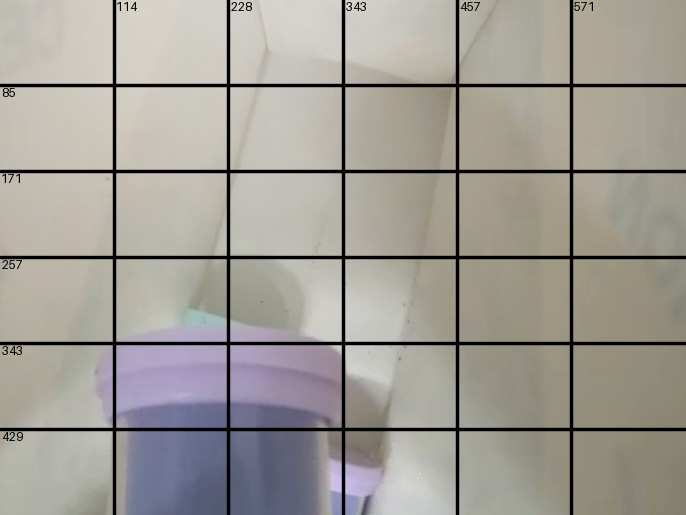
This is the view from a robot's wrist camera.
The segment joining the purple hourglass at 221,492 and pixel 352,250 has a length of 16.5 cm.
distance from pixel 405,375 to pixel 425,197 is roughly 6.6 cm
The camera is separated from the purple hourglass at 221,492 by 8.3 cm.
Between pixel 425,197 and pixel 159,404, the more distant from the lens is pixel 425,197.
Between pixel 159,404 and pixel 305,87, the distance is 18.7 cm.
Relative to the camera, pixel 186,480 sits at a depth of 8.4 cm.
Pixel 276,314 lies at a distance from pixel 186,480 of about 15.6 cm.
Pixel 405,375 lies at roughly 23.0 cm from the camera.
